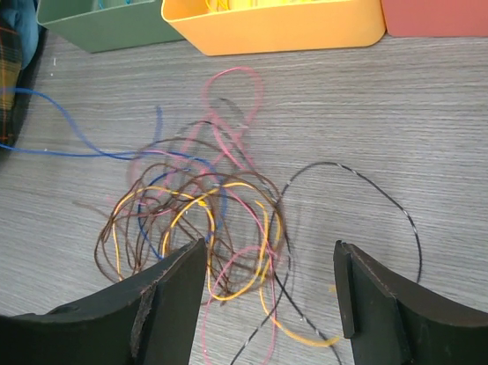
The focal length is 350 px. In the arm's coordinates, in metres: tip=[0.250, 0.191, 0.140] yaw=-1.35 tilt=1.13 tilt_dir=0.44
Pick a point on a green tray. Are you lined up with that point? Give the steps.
Green tray: pixel (122, 25)
Where the gripper would land, going straight down: (342, 264)
Offset right in the image ~ -0.201 m
Offset up in the image ~ 0.236 m
Image right, in the arm's axes = (cos(yaw), sin(yaw)) = (cos(-1.35), sin(-1.35)) = (0.219, -0.976)
Image up, in the arm's axes = (-sin(yaw), cos(yaw)) = (0.976, 0.219)
Move = offset right * image right + offset up * image up = -0.201 * (0.219, -0.976) + 0.236 * (0.976, 0.219) = (0.186, 0.248) m
Target = tip + move = (0.250, 0.191) + (0.186, 0.248) = (0.436, 0.439) m
Distance to move = sqrt(0.186**2 + 0.248**2) = 0.310 m
Lined up (within 0.02 m)? 0.310 >= 0.02, so no
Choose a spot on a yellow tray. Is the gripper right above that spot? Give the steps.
Yellow tray: pixel (274, 25)
Where the gripper would land, going straight down: (342, 264)
Offset right in the image ~ -0.036 m
Offset up in the image ~ 0.183 m
Image right, in the arm's axes = (cos(yaw), sin(yaw)) = (cos(-1.35), sin(-1.35)) = (0.219, -0.976)
Image up, in the arm's axes = (-sin(yaw), cos(yaw)) = (0.976, 0.219)
Move = offset right * image right + offset up * image up = -0.036 * (0.219, -0.976) + 0.183 * (0.976, 0.219) = (0.171, 0.075) m
Target = tip + move = (0.250, 0.191) + (0.171, 0.075) = (0.421, 0.266) m
Distance to move = sqrt(0.171**2 + 0.075**2) = 0.187 m
Lined up (within 0.02 m)? 0.187 >= 0.02, so no
